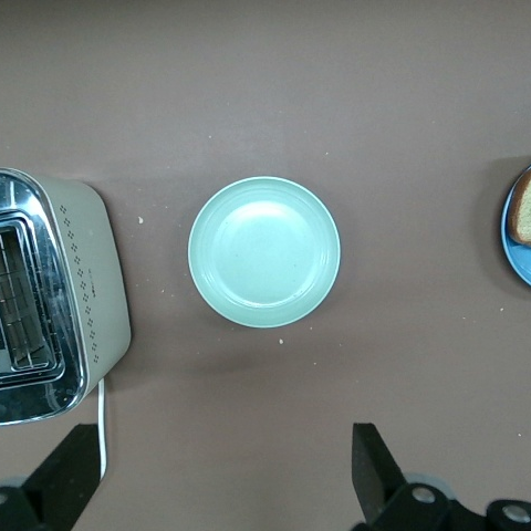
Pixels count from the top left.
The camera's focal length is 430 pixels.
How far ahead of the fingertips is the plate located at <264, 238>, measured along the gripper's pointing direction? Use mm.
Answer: 420 millimeters
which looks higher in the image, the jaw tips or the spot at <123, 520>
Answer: The jaw tips
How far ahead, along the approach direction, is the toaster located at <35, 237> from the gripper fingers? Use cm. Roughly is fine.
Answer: 24 centimeters
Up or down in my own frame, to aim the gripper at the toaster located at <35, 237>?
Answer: Up
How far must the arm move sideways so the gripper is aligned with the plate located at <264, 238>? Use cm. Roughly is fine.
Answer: Right by 2 centimeters
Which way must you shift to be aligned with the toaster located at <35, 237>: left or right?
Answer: Left
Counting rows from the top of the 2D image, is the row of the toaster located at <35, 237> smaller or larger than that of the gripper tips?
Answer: Smaller
